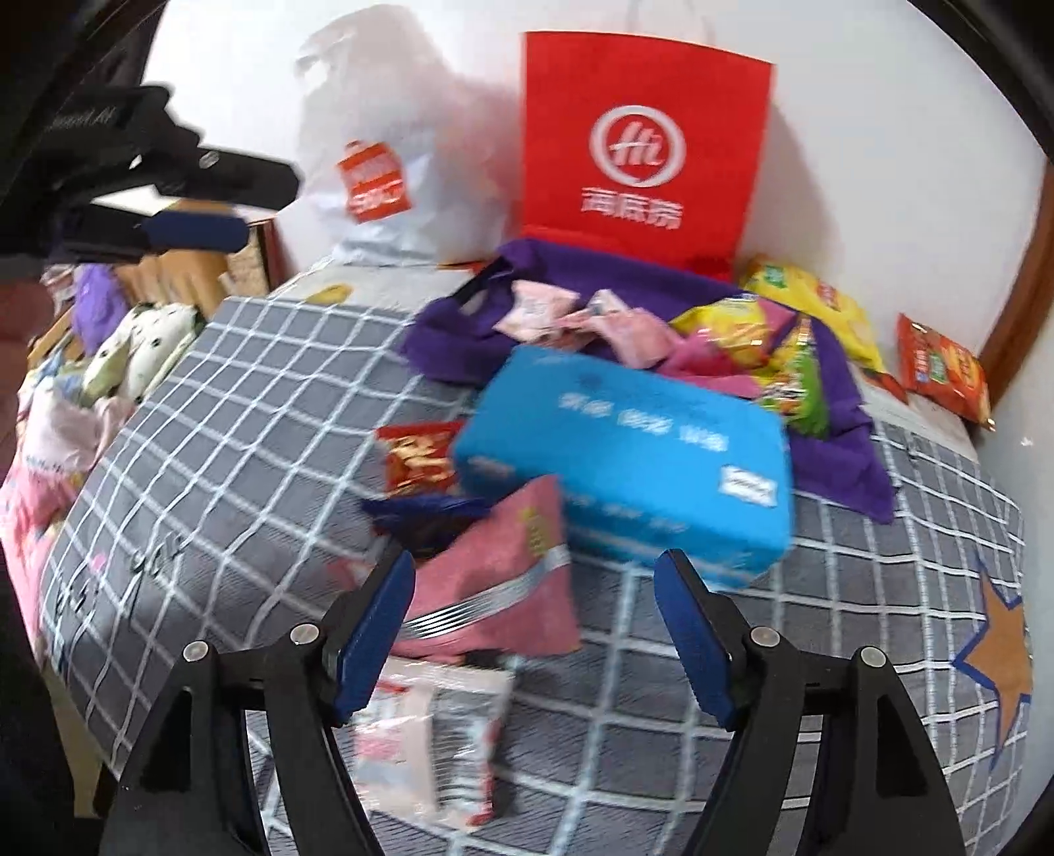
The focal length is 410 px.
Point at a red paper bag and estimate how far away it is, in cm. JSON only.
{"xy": [642, 135], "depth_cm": 27.5}
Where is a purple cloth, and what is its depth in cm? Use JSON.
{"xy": [452, 346], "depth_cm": 25.3}
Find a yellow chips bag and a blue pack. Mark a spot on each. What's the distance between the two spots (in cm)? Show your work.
Yellow chips bag: pixel (792, 286), depth ≈ 34.2 cm
Blue pack: pixel (660, 465), depth ≈ 16.5 cm
Difference in the image plane ≈ 28.1 cm
Depth difference = 34.2 - 16.5 = 17.7 cm
Distance = sqrt(difference in the image plane^2 + depth difference^2) = sqrt(28.1^2 + 17.7^2) = 33.2 cm
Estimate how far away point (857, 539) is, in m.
0.200
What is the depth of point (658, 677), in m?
0.156
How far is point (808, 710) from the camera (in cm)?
5.6
